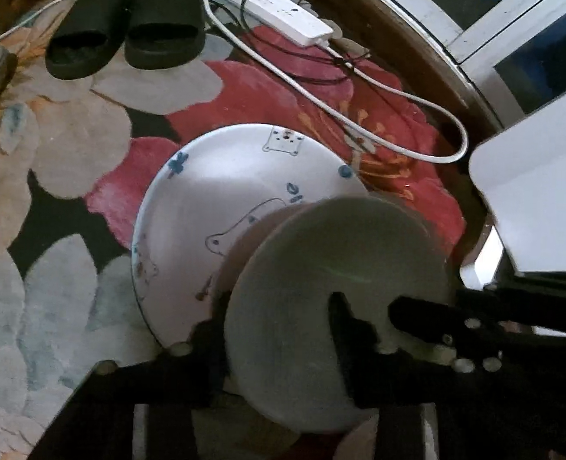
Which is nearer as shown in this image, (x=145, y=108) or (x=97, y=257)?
(x=97, y=257)

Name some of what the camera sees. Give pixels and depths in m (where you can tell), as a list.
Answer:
- plain white bowl (288, 318): 0.110 m
- flowered rug (50, 151)
- white power strip (284, 16): 0.305 m

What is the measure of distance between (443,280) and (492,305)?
1.23 inches

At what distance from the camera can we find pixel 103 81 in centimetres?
20.4

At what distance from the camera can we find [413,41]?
35.7cm

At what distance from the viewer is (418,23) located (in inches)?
13.54

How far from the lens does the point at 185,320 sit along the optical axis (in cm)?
14.6

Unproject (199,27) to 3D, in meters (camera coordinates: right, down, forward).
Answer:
(-0.099, -0.238, 0.236)

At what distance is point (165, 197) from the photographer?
0.489ft

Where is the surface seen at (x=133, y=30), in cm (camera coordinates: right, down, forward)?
(-16.5, -22.0, 19.8)

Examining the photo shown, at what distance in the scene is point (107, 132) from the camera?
0.195 metres

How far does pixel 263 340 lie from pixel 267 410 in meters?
0.031

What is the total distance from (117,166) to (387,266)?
0.218 metres

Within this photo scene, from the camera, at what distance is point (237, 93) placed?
26.0cm

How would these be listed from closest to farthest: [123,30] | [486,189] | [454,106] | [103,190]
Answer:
1. [103,190]
2. [123,30]
3. [486,189]
4. [454,106]

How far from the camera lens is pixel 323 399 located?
0.101 m

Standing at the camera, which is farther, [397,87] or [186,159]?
[397,87]

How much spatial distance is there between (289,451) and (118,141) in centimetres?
30.9
